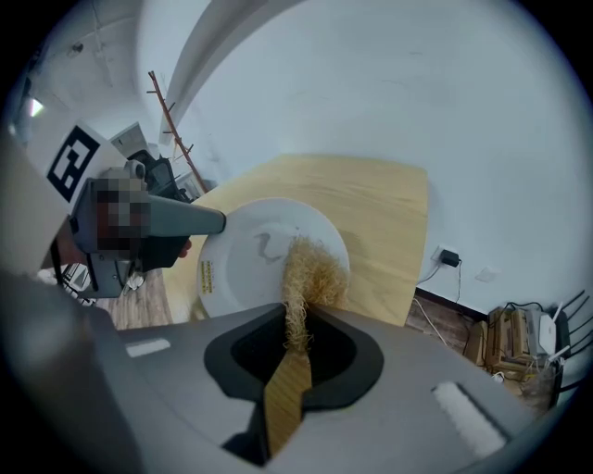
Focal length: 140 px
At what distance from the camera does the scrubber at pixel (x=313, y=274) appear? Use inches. about 4.3 in
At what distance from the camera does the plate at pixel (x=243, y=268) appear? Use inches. about 5.6 in
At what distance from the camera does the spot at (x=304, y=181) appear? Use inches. about 12.8 in
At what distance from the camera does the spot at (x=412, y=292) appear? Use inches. about 4.5 in
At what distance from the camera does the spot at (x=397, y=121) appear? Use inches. about 10.3 in
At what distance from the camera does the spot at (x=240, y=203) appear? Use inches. about 12.4 in
